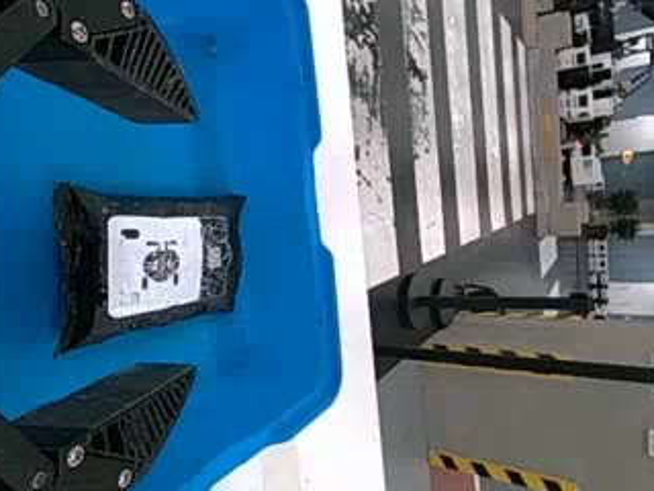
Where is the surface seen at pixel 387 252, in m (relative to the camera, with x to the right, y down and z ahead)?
(0.309, 0.036, 2.234)

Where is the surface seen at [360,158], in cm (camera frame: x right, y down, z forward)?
(15.8, -40.1, 203.4)

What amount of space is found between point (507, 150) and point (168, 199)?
4950mm

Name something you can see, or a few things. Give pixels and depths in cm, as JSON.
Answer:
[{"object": "white-labelled black packet", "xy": [158, 266], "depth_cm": 26.7}]

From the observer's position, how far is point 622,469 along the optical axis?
6.513ft

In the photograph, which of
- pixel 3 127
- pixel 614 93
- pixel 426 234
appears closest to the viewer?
pixel 3 127

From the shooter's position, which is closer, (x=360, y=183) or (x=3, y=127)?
(x=3, y=127)

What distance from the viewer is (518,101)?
5250mm

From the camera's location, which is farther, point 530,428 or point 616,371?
point 530,428

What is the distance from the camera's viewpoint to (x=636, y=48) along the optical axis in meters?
9.430

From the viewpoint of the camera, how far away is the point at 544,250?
6.706 meters

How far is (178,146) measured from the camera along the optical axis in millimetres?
324

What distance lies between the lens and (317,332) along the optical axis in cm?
34.6

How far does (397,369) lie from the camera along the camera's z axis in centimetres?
226.8

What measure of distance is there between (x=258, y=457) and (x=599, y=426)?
2.244 meters

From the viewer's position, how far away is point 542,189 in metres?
6.437

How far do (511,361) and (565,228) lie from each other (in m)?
6.058

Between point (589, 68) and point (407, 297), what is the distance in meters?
7.874
